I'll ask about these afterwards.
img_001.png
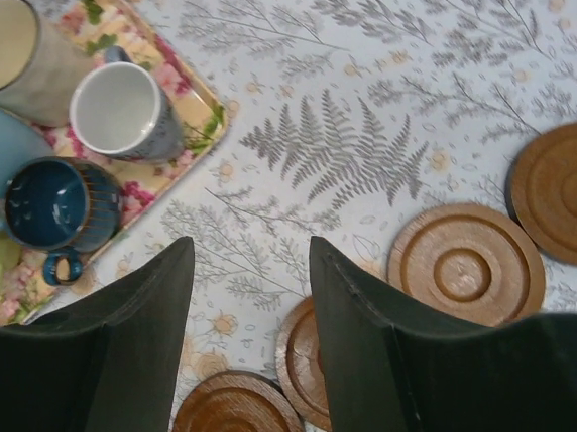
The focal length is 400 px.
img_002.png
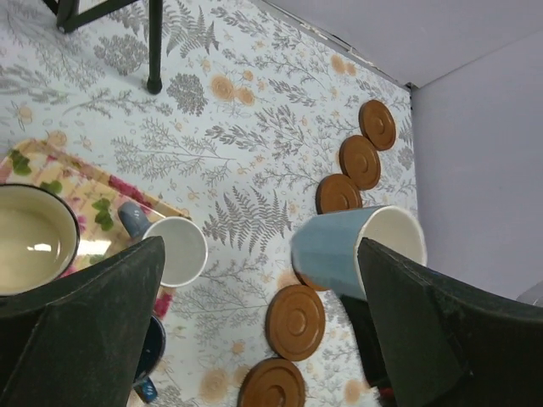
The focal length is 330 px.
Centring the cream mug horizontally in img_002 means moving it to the right.
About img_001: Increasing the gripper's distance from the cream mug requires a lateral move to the right.
